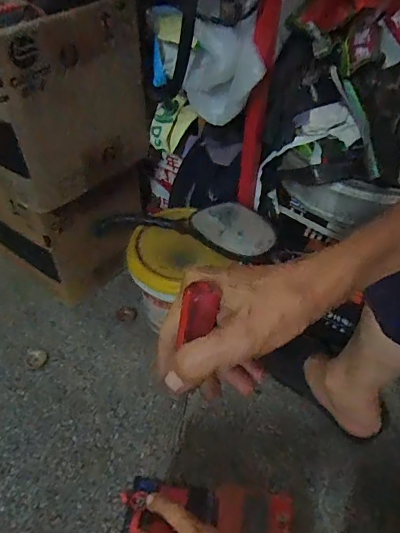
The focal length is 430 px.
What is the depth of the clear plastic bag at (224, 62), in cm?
52.2
